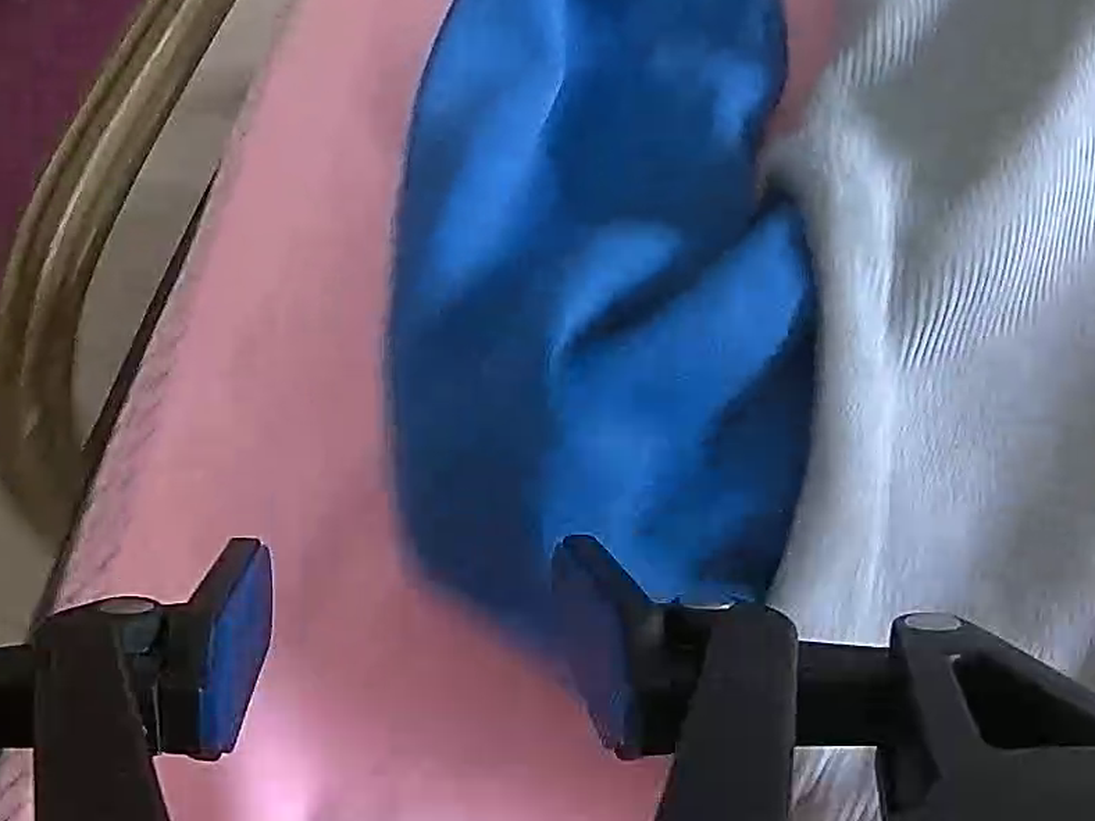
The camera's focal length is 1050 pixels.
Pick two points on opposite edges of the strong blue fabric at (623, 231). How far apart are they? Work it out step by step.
Actual size: about 9.4 cm
Edges: (396, 250), (798, 218)
Size in the image = sqrt((798 - 396)^2 + (250 - 218)^2) = 403 px
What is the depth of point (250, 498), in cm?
26.3
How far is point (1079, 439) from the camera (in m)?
0.213
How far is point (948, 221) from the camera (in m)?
0.233
